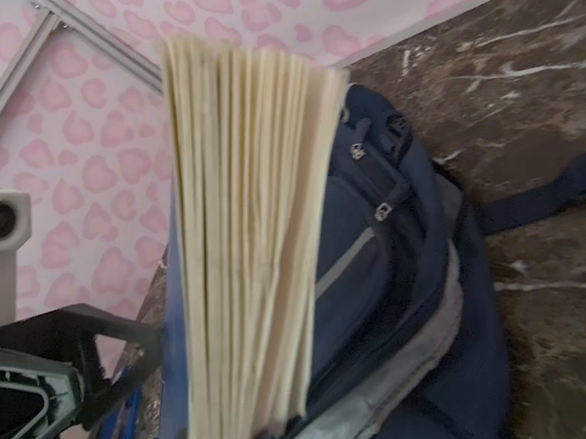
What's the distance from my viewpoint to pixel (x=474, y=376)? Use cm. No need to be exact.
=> Close to 29 centimeters.
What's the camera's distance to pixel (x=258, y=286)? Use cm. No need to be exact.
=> Estimated at 8 centimeters.
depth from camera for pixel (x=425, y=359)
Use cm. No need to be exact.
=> Roughly 29 centimeters.
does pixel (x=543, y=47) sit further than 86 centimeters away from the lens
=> No.
